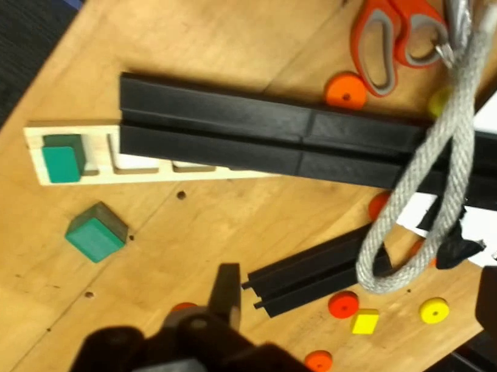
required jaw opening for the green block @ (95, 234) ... 4.5 cm.
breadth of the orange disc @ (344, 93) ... 3.6 cm.
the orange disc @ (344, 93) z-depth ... 38.9 cm.
